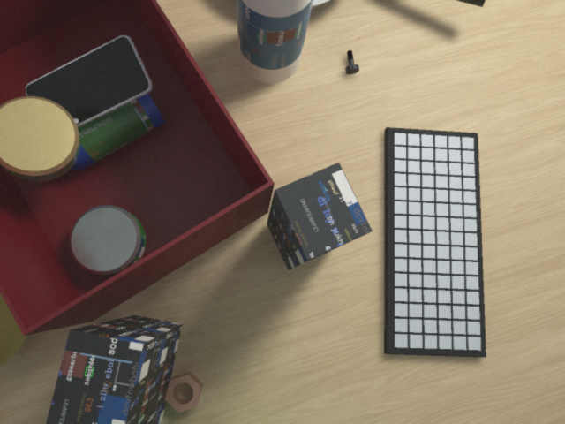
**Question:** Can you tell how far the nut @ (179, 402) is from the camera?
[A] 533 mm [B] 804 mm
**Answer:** [A]

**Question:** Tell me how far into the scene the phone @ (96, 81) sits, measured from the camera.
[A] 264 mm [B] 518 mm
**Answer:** [B]

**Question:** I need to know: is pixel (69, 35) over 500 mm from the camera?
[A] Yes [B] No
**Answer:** [A]

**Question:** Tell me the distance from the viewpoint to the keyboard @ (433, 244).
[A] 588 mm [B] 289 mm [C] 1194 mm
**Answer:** [A]

